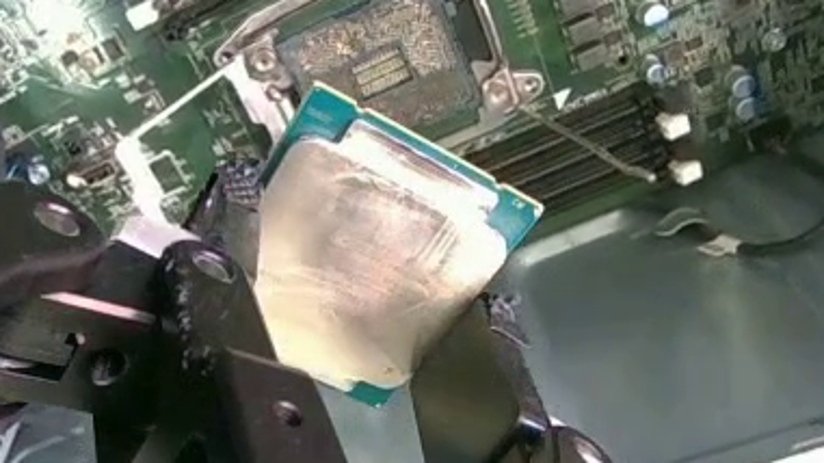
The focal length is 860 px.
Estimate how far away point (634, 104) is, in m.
0.308
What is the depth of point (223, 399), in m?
0.086
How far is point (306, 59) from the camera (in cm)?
30.0
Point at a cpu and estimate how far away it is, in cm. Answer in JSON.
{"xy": [377, 258], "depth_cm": 14.5}
